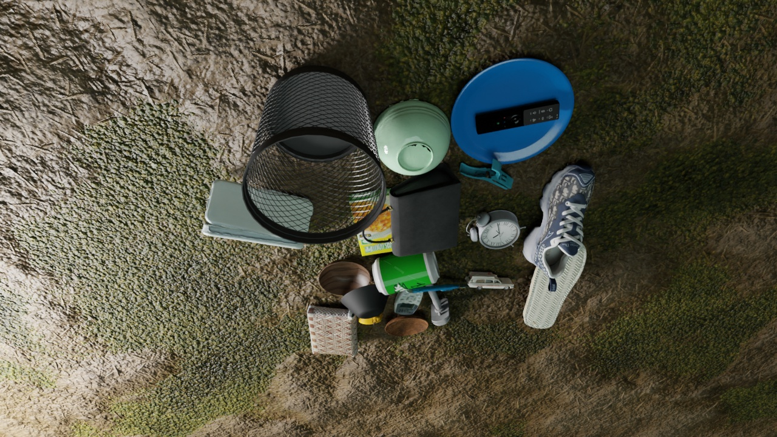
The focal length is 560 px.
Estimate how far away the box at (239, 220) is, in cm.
115.3
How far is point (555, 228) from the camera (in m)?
1.109
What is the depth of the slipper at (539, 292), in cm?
134.7
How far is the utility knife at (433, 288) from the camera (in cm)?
132.3
